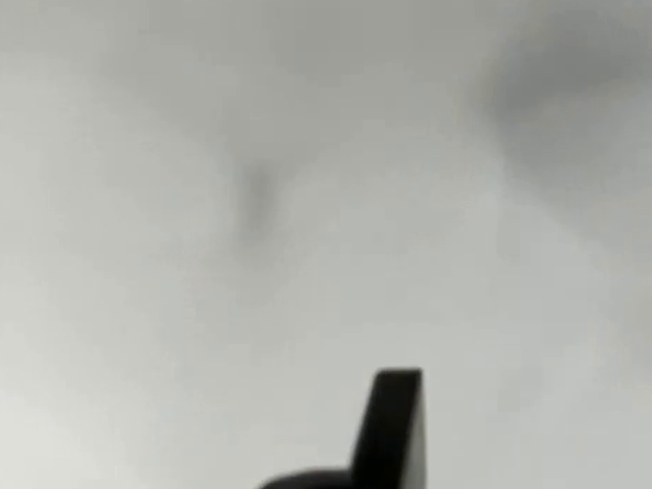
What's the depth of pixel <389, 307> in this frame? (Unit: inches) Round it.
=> Its depth is about 13 in.
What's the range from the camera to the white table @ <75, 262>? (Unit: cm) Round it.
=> The camera is 36 cm from the white table @ <75, 262>.
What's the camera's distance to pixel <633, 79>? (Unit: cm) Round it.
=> I'd say 31 cm.
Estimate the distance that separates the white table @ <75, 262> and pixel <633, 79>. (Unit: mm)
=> roughly 190 mm
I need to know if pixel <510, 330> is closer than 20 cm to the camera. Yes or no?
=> no
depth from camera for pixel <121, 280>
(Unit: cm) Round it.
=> 36 cm or so.
